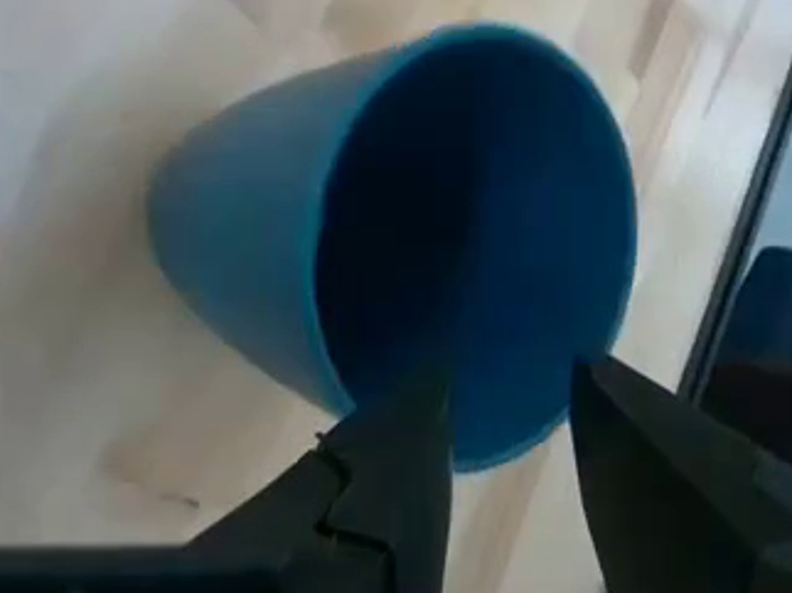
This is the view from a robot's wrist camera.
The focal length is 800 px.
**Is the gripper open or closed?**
It is open.

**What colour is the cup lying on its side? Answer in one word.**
Blue

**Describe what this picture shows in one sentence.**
A blue cup lies on its side on a light wooden surface, with the dark jaws of a gripper reaching toward its rim.

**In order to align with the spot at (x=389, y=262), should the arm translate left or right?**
left

